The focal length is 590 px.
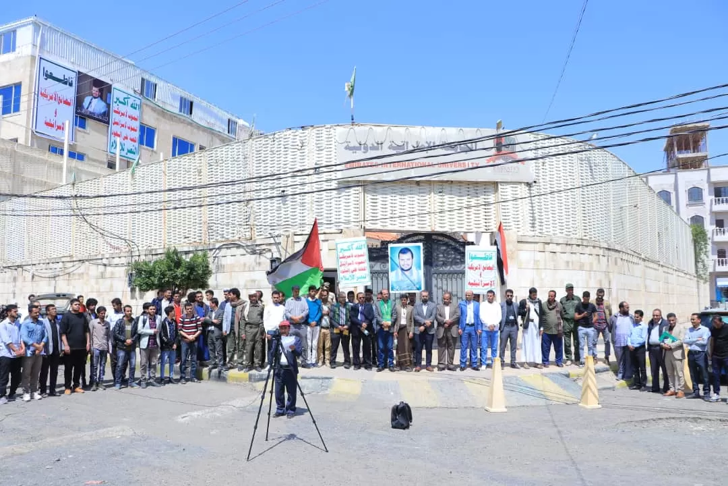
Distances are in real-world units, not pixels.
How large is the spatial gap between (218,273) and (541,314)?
33.4ft

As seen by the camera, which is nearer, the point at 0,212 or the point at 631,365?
the point at 631,365

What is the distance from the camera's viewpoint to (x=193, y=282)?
18.5 meters

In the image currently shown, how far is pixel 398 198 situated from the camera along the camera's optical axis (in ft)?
55.6

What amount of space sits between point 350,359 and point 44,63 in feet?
114

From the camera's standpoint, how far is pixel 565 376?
1232cm

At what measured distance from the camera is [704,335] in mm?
11219

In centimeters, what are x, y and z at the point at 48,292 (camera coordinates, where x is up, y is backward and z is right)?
(-208, -2483, -1326)

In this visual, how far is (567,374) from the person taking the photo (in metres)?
12.4

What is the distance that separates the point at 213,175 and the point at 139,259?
4.58 metres

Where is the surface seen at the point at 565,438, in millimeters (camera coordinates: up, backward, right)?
(-2689, -8133, 2782)

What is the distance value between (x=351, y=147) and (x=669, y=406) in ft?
34.2

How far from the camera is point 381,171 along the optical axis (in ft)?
55.4

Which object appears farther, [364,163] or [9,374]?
[364,163]

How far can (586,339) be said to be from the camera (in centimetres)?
1318

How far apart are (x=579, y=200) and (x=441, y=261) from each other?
5078mm

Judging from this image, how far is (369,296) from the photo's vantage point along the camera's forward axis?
13.0 m

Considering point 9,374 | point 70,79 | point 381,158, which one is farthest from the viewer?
point 70,79

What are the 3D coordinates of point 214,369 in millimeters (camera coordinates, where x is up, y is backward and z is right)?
(-2808, -13109, -3332)

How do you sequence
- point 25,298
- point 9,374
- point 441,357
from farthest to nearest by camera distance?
point 25,298, point 441,357, point 9,374

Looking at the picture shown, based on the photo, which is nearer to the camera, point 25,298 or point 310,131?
point 310,131

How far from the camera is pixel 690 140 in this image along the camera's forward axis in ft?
194

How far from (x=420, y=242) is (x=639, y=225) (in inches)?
433
